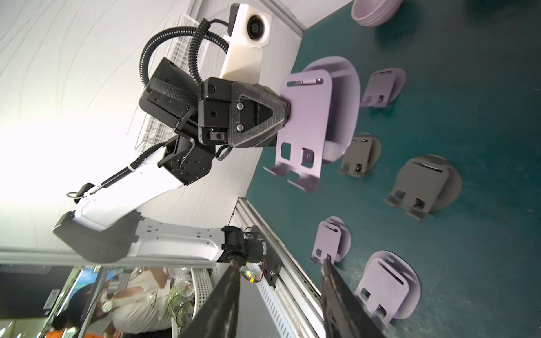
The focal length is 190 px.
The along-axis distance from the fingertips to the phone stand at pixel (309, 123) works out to 0.08 m.
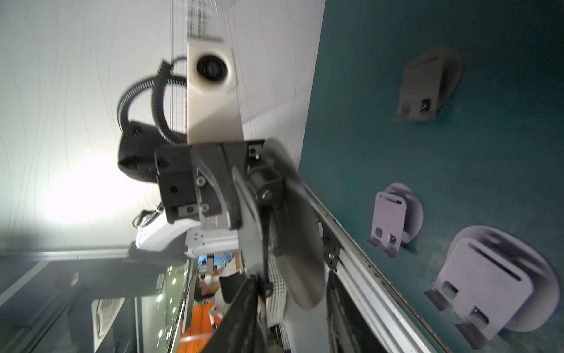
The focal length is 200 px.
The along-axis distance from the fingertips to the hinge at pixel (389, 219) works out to 0.18 m.
